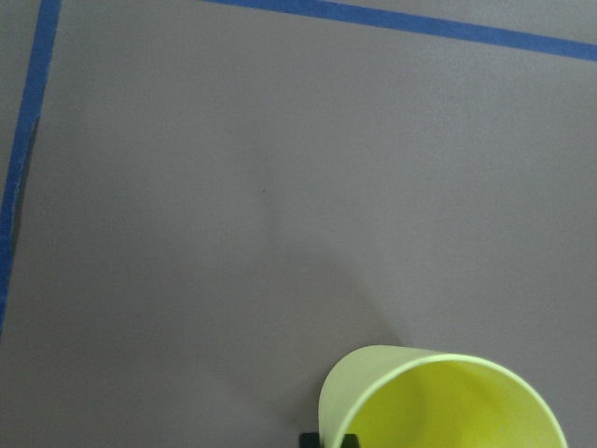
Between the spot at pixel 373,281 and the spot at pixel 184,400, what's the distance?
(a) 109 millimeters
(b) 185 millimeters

(a) 109 millimeters

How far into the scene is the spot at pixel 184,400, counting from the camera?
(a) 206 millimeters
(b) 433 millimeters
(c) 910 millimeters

(a) 206 millimeters

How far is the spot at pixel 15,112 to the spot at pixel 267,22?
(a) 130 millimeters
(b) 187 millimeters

(a) 130 millimeters

